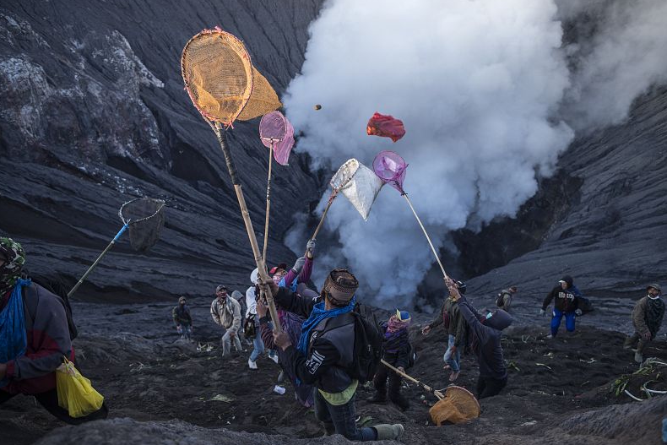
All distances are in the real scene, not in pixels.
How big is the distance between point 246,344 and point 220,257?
22.3ft

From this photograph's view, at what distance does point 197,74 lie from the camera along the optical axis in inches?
146

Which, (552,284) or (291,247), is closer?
(552,284)

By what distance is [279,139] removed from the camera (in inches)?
251

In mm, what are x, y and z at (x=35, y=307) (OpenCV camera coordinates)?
(-1491, 427, 2524)

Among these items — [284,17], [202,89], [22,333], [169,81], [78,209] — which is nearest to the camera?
[22,333]

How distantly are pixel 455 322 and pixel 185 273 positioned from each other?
401 inches

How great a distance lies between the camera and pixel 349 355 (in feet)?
9.33

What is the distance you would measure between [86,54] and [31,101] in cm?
451

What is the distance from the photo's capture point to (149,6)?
22.2m

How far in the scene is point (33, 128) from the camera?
1433 centimetres

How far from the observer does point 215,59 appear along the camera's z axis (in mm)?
3712

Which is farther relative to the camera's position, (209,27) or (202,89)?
(209,27)

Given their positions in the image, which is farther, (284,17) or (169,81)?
(284,17)

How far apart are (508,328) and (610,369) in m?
2.76

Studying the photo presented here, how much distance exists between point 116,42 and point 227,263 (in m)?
9.94

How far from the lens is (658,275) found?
12450mm

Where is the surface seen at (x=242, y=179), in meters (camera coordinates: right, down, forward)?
(-3.84, -1.82, 21.28)

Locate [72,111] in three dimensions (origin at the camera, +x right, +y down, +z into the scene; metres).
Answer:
(-8.08, -3.45, 15.58)

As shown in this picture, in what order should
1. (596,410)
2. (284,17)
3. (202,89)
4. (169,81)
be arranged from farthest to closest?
(284,17)
(169,81)
(202,89)
(596,410)

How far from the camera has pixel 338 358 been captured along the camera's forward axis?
9.23 feet

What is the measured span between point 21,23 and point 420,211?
16.3 m

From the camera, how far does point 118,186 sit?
622 inches
